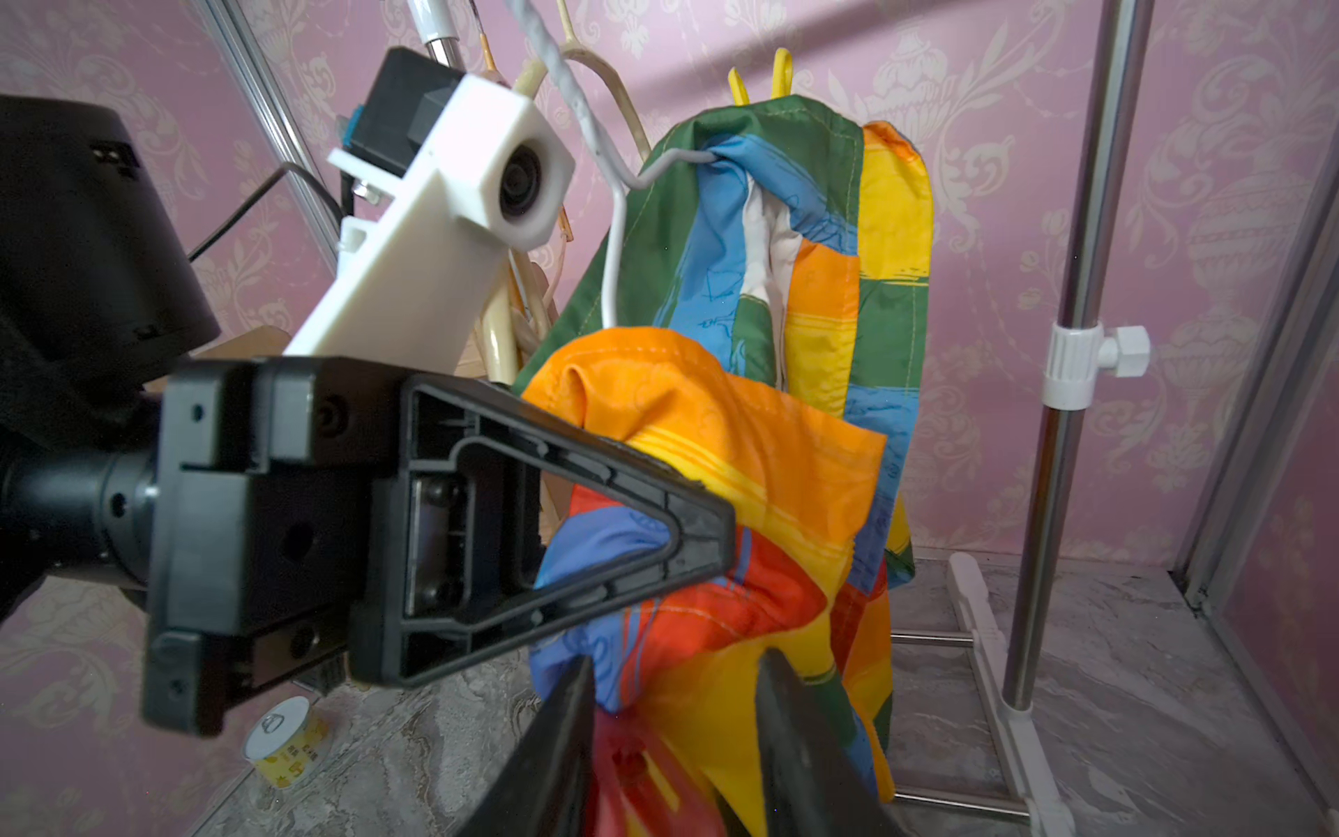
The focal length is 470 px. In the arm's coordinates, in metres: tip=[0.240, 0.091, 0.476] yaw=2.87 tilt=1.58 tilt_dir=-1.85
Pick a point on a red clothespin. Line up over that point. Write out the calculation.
Red clothespin: pixel (638, 769)
Going straight down, the gripper lands at: (690, 731)
Gap right in the picture ≈ -0.011 m
Gap up in the picture ≈ -0.006 m
Picture right, in the arm's axes = (cos(yaw), sin(yaw)) = (cos(2.87), sin(2.87)) = (-0.963, 0.268)
Picture up, in the arm's axes = (-sin(yaw), cos(yaw)) = (-0.268, -0.963)
Move = gap right * picture right + gap up * picture up = -0.011 * (-0.963, 0.268) + (-0.006) * (-0.268, -0.963) = (0.012, 0.003) m
Goal = tip + move = (0.240, 0.091) + (0.012, 0.003) = (0.252, 0.094) m
Length of the move = sqrt(0.012^2 + 0.003^2) = 0.012 m
Lined up already (within 0.02 m)? 0.012 < 0.02, so yes
